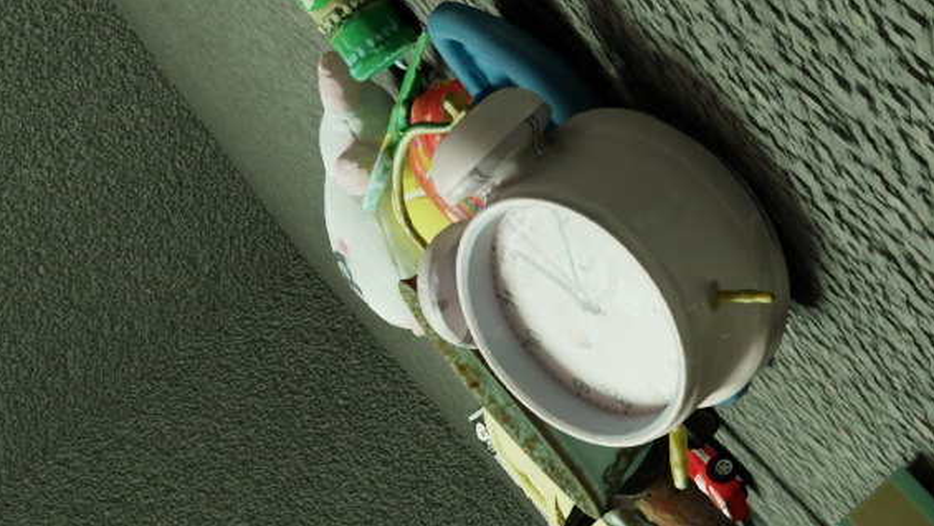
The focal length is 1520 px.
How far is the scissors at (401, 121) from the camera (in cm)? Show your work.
Edges: (427, 33), (370, 209)
Actual span across the view ~ 9.9 cm
Span in pixels = sqrt((427 - 370)**2 + (209 - 33)**2) = 185 px
Distance from the camera = focal length * actual span / span in pixels = 1520 * 9.9 / 185 = 81.3 cm
